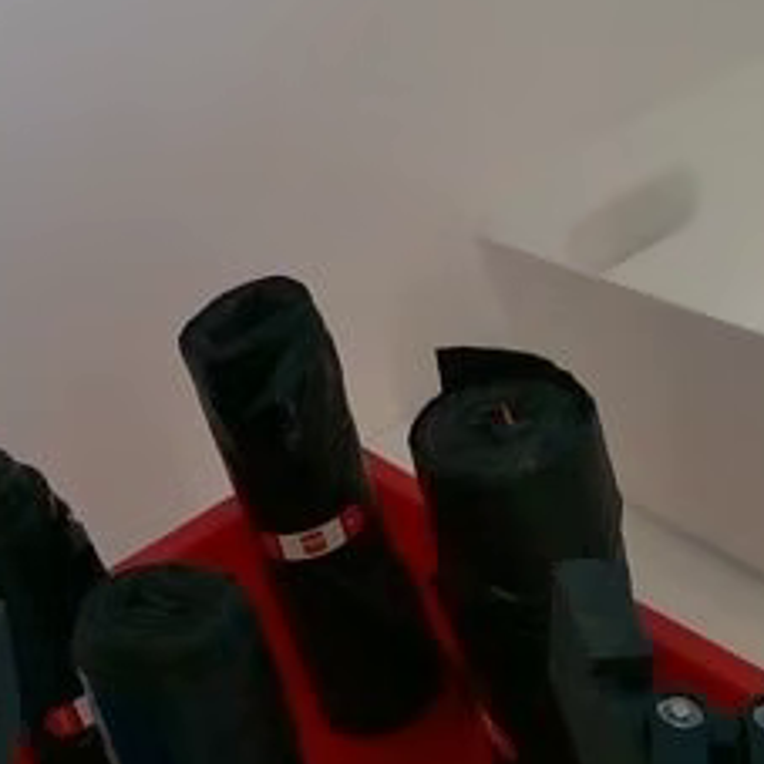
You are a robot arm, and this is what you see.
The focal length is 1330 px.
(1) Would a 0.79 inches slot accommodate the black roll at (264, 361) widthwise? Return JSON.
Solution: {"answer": false}
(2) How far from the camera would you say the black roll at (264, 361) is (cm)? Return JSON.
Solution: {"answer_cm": 39.3}
